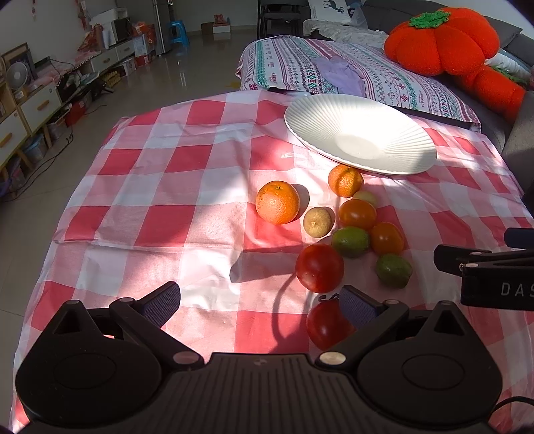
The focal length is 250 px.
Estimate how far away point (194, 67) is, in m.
1.941
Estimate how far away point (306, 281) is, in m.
0.182
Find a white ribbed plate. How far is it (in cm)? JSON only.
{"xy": [360, 133], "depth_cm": 33.4}
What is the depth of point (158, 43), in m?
2.257
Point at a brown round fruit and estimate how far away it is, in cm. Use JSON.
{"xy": [317, 221], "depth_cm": 21.9}
